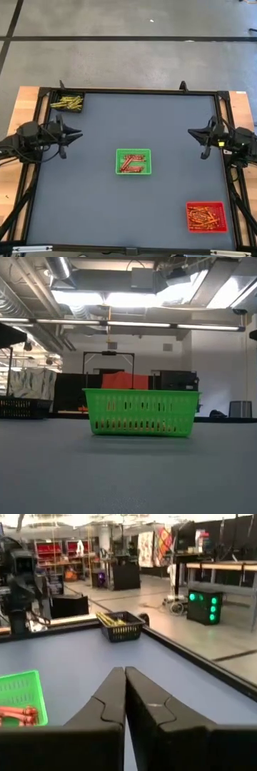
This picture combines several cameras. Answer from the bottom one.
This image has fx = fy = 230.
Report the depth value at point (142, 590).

17.0 feet

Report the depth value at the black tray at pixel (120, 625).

2.1 feet

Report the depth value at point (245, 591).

10.4 feet

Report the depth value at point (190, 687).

1.5 feet

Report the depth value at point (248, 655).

8.2 feet

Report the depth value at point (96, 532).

15.1 feet

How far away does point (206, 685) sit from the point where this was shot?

1.5 feet

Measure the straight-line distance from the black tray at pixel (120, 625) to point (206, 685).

0.9 feet

